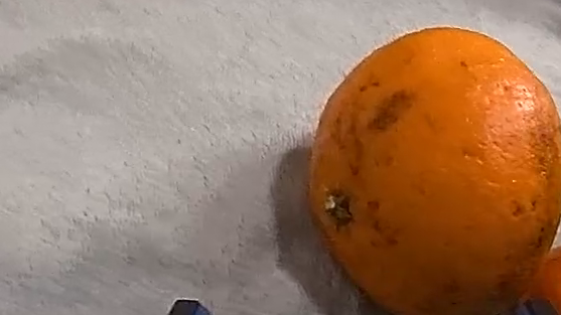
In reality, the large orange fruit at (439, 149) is six centimetres wide.
